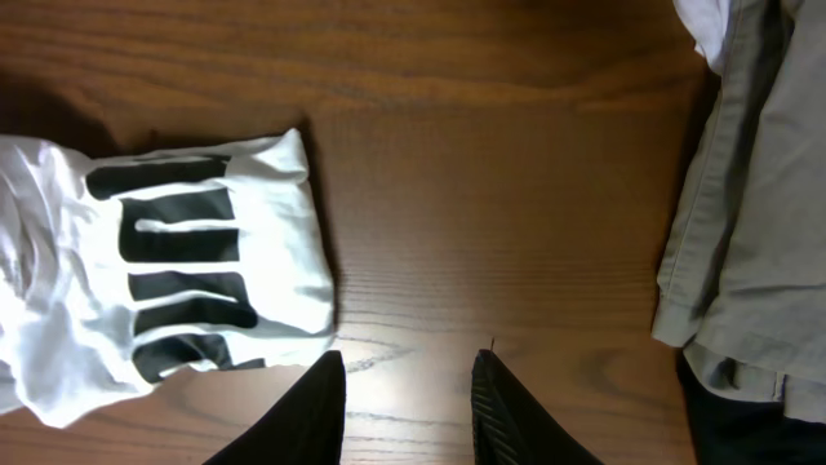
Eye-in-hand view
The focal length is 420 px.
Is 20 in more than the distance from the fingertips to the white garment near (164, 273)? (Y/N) Y
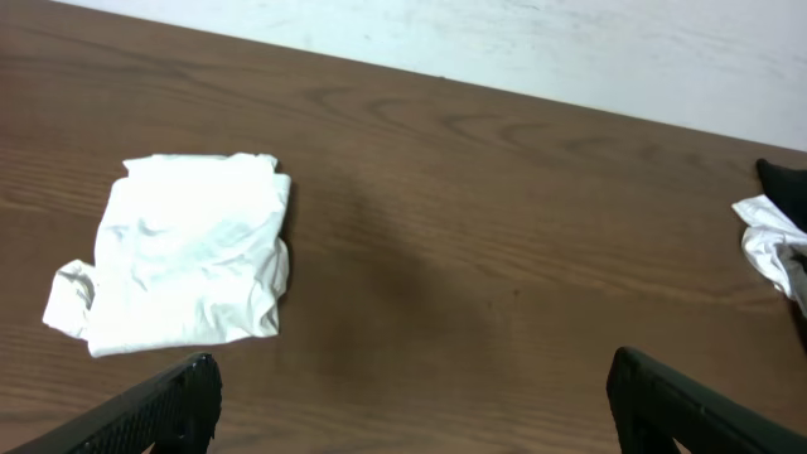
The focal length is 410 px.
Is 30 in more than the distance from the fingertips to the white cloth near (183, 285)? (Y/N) Y
